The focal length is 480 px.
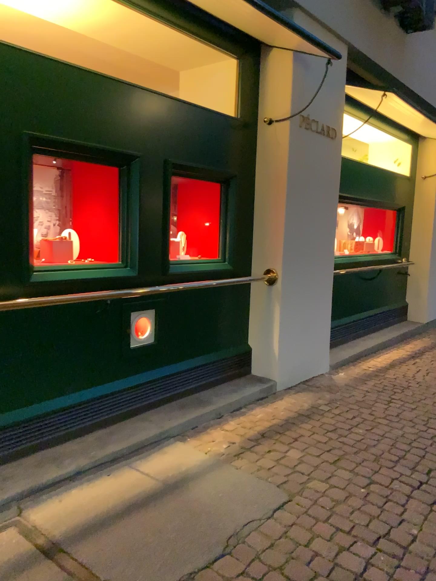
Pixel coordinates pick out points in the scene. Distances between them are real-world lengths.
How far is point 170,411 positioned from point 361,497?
1384mm

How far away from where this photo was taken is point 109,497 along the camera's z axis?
2338mm

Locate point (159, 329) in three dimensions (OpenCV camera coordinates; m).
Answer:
(-0.41, 0.32, 3.39)

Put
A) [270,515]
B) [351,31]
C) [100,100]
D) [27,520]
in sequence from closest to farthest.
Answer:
[27,520]
[270,515]
[100,100]
[351,31]

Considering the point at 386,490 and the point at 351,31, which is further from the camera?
the point at 351,31

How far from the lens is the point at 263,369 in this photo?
420 centimetres

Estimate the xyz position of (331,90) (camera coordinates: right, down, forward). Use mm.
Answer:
(1061, -1793, 4418)

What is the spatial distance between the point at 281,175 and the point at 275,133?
1.12ft

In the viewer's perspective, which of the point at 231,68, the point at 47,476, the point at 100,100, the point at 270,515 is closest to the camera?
the point at 270,515

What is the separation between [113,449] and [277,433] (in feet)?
3.60

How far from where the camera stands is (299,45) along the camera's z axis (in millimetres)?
3223

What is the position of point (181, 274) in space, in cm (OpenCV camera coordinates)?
(-26, -7, 356)

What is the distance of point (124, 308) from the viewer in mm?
3137

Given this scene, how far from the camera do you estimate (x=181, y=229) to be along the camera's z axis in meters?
4.10

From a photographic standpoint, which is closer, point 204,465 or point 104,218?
point 204,465

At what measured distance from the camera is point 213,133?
3.65m

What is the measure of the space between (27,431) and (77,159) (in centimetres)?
156

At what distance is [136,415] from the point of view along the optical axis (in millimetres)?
3182

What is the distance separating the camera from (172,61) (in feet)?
12.8

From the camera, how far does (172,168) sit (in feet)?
11.0

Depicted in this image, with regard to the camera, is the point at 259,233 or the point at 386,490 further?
the point at 259,233

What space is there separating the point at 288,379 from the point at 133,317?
1.70 m

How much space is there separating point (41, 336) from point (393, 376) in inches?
136
